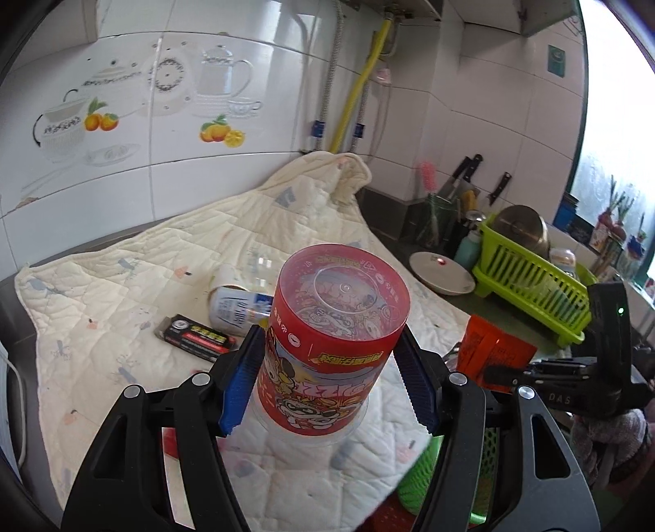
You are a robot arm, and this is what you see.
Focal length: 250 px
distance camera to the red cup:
8.7 centimetres
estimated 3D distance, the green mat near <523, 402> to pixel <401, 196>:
Not in the image
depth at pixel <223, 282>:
35.9 centimetres
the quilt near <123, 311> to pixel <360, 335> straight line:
43.9 centimetres
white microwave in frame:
No
